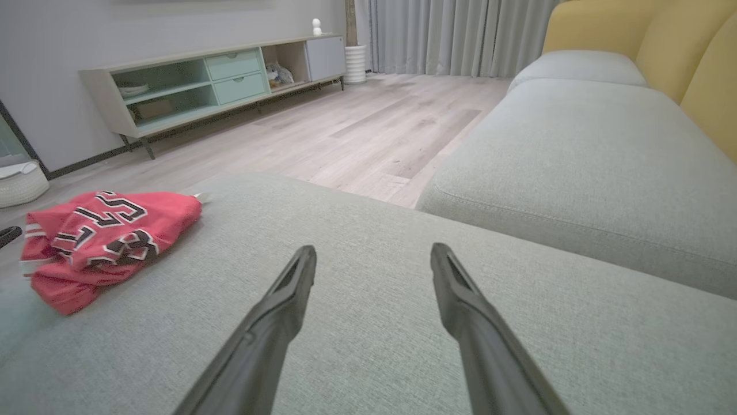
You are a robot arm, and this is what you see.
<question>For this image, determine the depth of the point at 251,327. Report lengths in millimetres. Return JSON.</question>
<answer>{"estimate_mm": 71}</answer>
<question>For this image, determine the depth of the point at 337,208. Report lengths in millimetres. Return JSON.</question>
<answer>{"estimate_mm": 420}</answer>
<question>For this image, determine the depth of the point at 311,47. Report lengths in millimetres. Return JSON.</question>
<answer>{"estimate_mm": 2420}</answer>
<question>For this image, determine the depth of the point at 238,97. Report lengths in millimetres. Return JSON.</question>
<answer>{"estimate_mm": 2033}</answer>
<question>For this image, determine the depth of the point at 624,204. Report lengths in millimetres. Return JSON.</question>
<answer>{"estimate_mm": 416}</answer>
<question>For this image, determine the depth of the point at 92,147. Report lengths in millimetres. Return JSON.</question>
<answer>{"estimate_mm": 1710}</answer>
